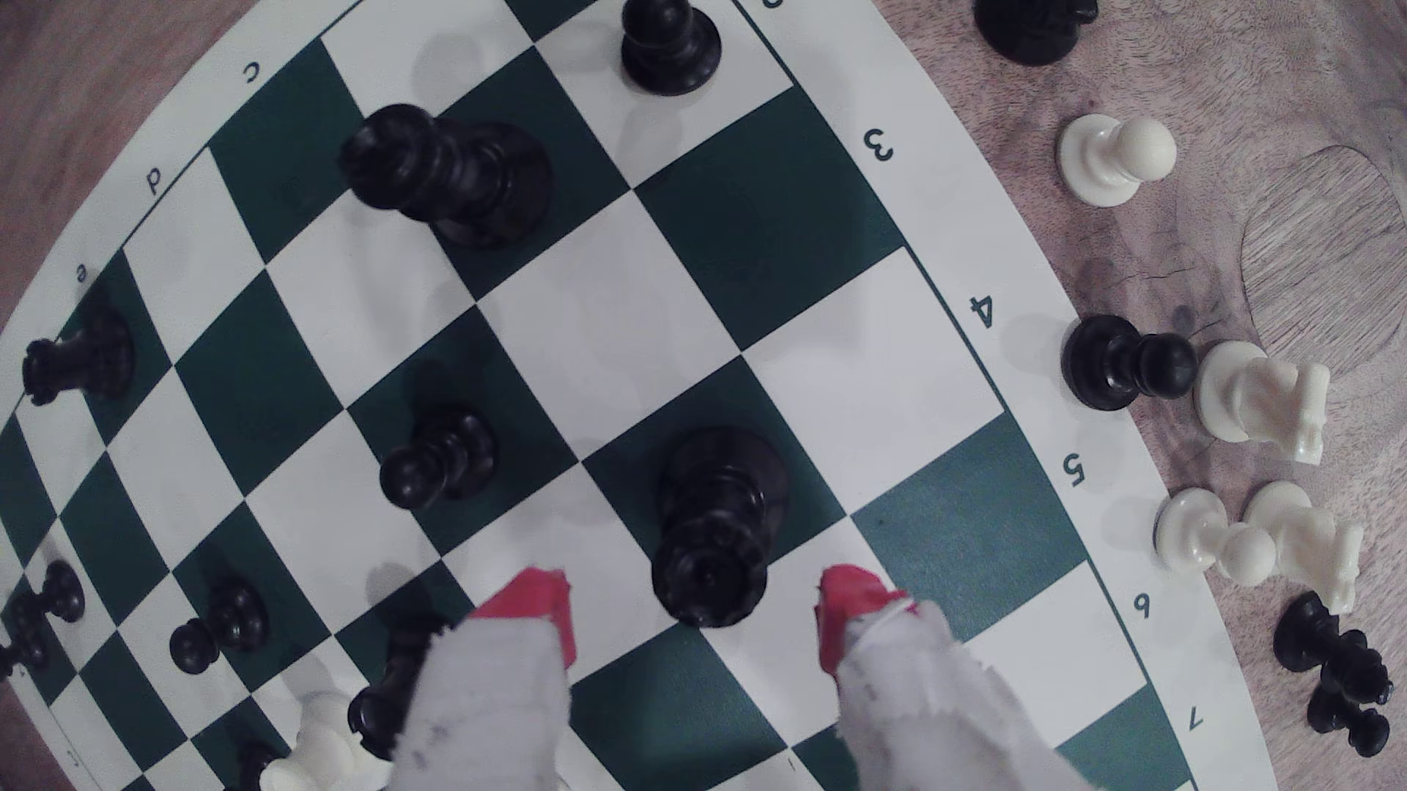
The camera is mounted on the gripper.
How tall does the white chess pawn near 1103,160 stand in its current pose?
2.9 cm
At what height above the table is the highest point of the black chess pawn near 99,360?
3.5 cm
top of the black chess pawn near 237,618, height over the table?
3.0 cm
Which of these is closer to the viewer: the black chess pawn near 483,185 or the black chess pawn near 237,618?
the black chess pawn near 483,185
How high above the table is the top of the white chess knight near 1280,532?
3.6 cm
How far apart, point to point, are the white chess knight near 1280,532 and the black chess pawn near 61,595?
31.0 cm
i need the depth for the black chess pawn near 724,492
14.3 cm
